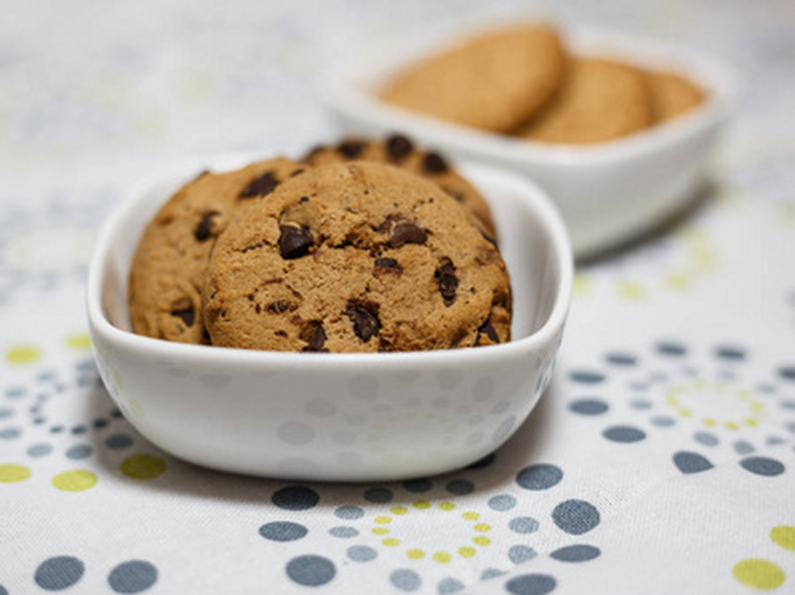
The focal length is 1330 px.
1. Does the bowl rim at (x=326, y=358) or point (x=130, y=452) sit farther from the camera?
point (x=130, y=452)
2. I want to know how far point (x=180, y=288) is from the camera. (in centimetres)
approx. 32.4 centimetres
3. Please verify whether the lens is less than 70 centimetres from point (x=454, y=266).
yes
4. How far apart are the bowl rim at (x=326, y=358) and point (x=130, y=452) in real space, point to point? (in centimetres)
approx. 6.9 centimetres
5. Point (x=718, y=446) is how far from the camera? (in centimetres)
approx. 32.9 centimetres
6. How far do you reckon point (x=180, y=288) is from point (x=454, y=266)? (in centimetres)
approx. 6.8 centimetres
